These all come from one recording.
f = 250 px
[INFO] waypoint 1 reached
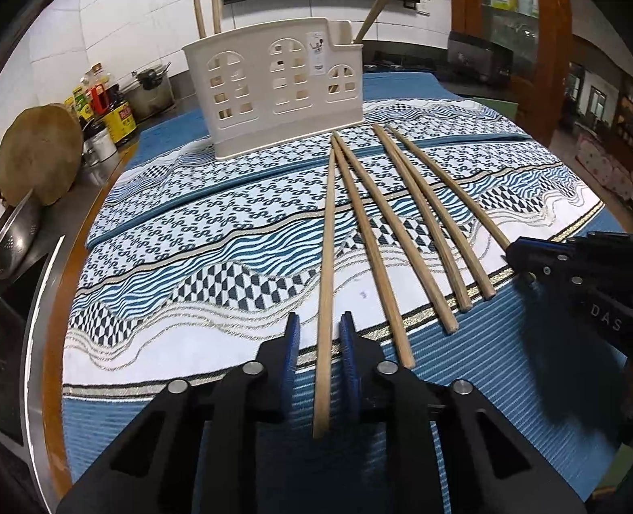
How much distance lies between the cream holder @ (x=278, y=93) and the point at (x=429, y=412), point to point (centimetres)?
28 cm

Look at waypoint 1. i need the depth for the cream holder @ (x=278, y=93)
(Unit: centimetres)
22 cm

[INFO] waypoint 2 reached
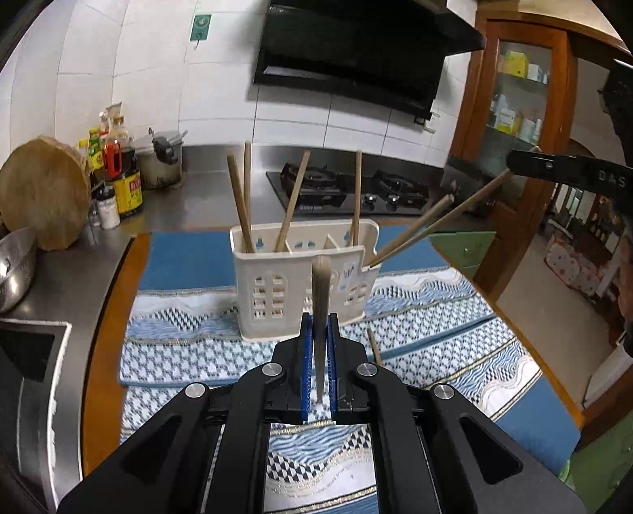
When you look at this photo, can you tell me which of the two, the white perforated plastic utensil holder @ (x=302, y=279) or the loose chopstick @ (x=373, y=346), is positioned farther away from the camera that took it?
the loose chopstick

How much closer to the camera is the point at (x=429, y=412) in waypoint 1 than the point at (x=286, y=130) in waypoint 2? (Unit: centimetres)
93 cm

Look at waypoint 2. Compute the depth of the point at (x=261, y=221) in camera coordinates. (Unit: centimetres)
65 cm

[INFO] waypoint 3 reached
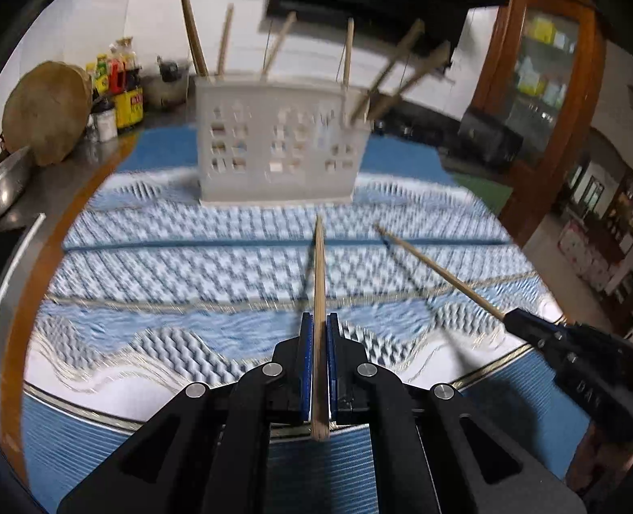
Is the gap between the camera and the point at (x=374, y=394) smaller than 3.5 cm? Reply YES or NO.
NO

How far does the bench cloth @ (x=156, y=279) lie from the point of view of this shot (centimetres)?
19 cm

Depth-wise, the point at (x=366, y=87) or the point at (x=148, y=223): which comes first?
the point at (x=148, y=223)

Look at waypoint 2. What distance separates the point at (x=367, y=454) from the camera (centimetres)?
21 cm

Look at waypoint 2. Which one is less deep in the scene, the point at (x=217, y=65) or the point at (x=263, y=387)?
the point at (x=263, y=387)

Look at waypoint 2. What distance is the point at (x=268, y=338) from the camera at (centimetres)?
33 cm

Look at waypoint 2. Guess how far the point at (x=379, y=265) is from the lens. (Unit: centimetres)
33 cm

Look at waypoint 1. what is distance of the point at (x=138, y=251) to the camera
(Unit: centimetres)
18 cm

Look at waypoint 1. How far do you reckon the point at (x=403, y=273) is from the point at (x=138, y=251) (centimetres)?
21 cm

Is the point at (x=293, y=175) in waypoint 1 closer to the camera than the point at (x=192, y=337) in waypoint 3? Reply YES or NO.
NO

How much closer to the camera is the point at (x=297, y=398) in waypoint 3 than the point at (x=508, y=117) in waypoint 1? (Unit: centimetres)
70 cm

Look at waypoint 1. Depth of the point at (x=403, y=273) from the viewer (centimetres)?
14 cm

